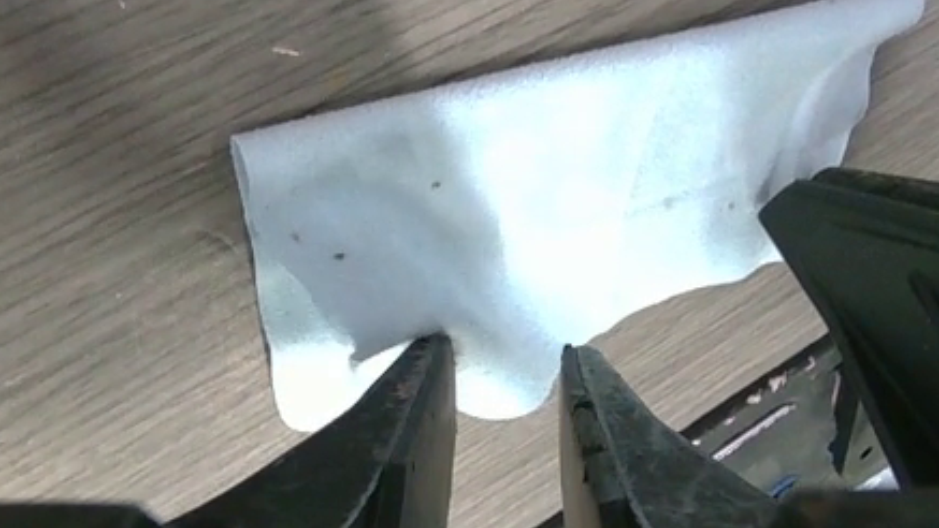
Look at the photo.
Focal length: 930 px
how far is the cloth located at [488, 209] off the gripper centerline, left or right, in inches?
left 0.1 in
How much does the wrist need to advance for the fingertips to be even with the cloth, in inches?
0.9 in
